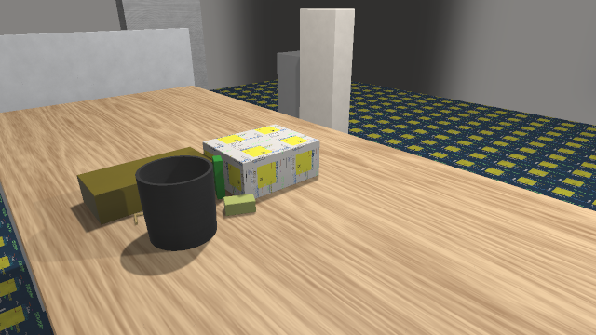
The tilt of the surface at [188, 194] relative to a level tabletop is 89°.
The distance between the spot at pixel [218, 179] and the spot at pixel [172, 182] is 0.089 m.
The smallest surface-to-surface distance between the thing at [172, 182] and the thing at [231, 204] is 0.022 m.
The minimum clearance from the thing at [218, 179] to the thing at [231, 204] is 0.035 m.
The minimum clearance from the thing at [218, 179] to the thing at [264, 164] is 0.008 m.
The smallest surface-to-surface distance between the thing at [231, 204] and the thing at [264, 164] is 0.009 m.
